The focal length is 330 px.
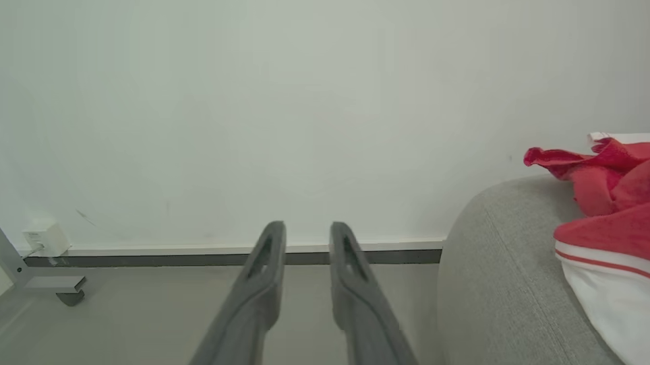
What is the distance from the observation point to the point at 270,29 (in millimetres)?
590

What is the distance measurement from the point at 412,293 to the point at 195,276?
1.813 ft

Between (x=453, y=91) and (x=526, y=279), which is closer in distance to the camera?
(x=526, y=279)

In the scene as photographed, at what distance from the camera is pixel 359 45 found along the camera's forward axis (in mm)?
585

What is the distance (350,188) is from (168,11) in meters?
0.474

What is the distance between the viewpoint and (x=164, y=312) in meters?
0.740

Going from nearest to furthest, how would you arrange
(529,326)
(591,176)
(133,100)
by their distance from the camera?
(529,326) < (591,176) < (133,100)

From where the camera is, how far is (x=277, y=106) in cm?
65.0

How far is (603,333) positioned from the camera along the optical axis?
21.5 centimetres

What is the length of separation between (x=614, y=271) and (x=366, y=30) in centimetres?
48.6

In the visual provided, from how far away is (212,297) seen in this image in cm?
76.7

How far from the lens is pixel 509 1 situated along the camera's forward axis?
53.0 cm

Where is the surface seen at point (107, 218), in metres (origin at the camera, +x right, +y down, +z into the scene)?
(-0.575, 0.094, 0.834)

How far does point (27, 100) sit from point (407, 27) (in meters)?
0.815

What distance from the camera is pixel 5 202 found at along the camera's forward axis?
853mm

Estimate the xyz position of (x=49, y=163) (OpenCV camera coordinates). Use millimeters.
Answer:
(-680, -49, 776)

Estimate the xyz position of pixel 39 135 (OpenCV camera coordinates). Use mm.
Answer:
(-673, -114, 743)

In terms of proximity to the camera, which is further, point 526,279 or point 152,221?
point 152,221

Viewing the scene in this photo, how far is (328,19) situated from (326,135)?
202mm

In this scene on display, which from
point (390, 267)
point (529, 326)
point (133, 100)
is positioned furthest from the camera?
point (390, 267)

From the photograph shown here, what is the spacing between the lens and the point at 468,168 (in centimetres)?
66.2

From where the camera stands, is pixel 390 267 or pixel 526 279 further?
pixel 390 267

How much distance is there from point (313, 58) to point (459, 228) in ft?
1.256
